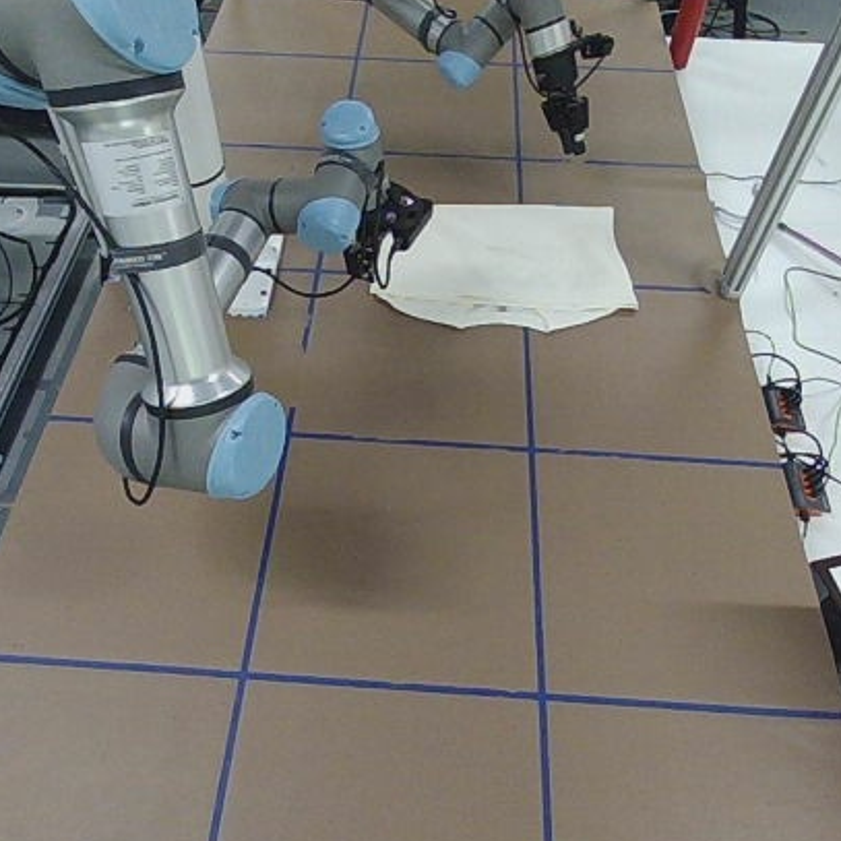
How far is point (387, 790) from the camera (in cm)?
94.0
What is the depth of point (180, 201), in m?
0.692
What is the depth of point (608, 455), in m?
1.230
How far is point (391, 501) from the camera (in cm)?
117.9
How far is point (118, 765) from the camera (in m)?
0.956
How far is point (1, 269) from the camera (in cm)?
254.7
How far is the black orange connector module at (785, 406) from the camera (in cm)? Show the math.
True size: about 9.2 cm
Endpoints: (779, 380), (791, 431)
Apparent size = sqrt((791 - 779)^2 + (431 - 380)^2) = 52 px
Focal length: about 760 px
Depth = focal length * true size / apparent size = 760 * 9.2 / 52 = 134.5 cm
